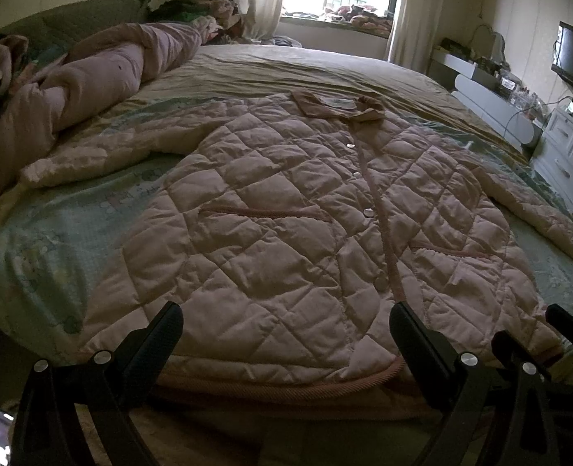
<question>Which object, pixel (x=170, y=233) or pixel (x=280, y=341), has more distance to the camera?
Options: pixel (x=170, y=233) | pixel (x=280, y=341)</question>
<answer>pixel (x=170, y=233)</answer>
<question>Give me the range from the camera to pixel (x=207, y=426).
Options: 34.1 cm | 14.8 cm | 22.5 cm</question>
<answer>14.8 cm</answer>
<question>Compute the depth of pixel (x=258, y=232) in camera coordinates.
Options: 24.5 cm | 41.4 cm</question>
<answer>24.5 cm</answer>
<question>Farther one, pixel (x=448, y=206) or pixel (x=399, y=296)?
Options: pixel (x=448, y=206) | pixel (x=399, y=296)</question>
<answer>pixel (x=448, y=206)</answer>
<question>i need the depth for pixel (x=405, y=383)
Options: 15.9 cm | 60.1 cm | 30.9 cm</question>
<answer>15.9 cm</answer>
